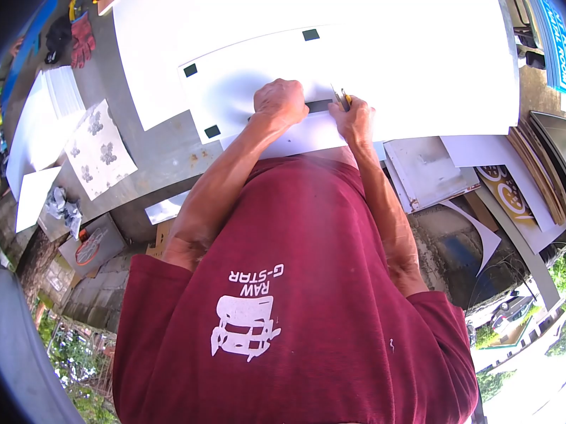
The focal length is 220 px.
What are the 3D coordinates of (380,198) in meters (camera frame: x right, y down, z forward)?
(0.167, -0.025, 0.347)

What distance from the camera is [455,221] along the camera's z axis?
0.934 meters

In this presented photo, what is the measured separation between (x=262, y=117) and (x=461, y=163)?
126.5 centimetres

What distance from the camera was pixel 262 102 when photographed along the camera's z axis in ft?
1.007

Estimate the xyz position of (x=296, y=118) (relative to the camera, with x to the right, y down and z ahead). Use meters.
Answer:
(0.019, -0.142, 0.309)

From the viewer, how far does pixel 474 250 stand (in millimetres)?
752

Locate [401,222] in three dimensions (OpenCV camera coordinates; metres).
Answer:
(0.208, 0.017, 0.341)

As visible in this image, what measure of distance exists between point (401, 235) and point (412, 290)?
10.1cm

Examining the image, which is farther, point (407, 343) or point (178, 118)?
point (178, 118)

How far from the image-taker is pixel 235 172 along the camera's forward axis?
294 mm

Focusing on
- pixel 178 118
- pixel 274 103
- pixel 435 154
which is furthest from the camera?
pixel 435 154

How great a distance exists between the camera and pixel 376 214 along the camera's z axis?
356mm

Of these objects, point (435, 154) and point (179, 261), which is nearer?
point (179, 261)

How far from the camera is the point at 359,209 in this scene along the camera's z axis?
319mm

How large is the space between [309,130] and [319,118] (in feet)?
0.113

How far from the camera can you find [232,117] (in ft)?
1.433

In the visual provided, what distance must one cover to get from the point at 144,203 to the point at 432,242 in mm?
2020

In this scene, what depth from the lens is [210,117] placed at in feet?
1.421

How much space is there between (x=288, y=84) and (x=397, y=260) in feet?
1.159

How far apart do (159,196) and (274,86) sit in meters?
1.561

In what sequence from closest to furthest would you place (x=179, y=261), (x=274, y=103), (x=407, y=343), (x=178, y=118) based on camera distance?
(x=407, y=343) → (x=179, y=261) → (x=274, y=103) → (x=178, y=118)

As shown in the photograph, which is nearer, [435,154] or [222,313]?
[222,313]

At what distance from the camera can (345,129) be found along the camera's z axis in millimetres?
355
